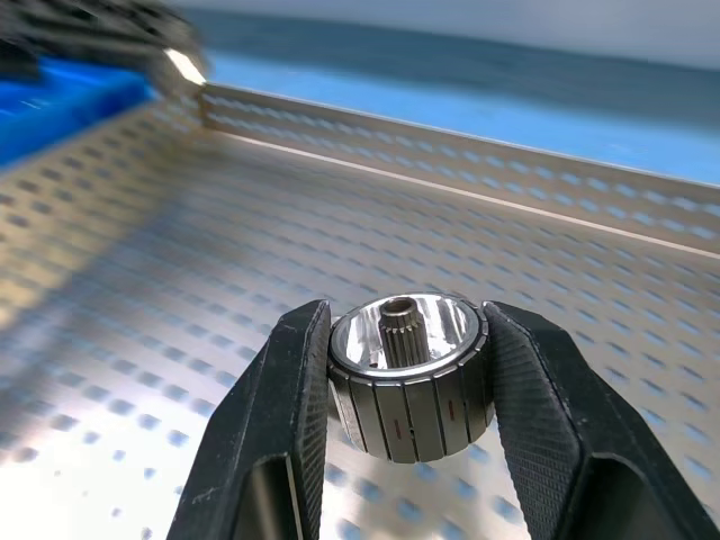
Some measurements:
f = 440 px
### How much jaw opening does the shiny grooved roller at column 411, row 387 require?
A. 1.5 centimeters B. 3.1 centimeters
B

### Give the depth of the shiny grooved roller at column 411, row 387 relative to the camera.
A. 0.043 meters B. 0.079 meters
B

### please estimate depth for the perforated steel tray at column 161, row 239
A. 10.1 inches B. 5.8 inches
A

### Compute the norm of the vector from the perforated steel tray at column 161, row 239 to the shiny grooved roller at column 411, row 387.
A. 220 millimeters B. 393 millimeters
A

